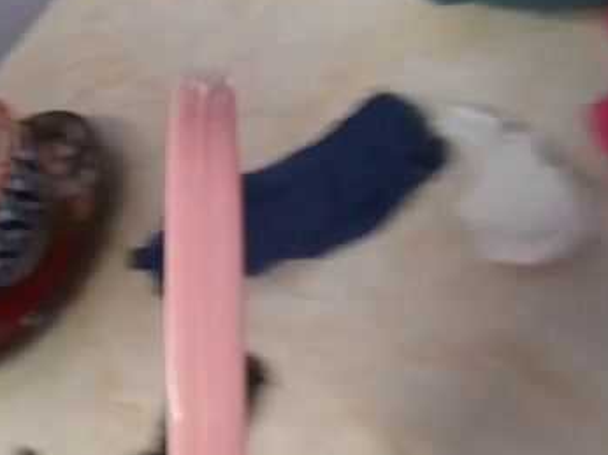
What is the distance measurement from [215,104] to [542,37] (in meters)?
0.249

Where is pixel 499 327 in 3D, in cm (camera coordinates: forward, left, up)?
(29.6, -6.5, -3.3)

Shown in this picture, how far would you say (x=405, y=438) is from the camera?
29.4 cm

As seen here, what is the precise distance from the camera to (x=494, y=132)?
1.111 feet

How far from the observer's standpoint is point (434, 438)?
0.946 feet

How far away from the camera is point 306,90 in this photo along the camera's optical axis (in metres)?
0.409

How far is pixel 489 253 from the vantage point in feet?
1.029

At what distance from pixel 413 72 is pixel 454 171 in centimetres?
5.9

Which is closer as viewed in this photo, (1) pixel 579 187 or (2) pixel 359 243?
(1) pixel 579 187

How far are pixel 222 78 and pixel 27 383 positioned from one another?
0.180 m

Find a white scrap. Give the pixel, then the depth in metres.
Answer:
(515, 202), 0.318 metres

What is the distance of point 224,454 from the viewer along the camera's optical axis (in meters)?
0.109

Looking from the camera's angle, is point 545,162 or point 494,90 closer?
point 545,162

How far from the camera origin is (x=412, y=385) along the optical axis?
0.995 feet

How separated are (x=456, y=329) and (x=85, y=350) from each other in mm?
182

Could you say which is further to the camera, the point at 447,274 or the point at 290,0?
the point at 290,0

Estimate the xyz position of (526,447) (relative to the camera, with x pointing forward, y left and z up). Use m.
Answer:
(0.270, -0.069, -0.067)

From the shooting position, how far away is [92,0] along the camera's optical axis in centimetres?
57.2
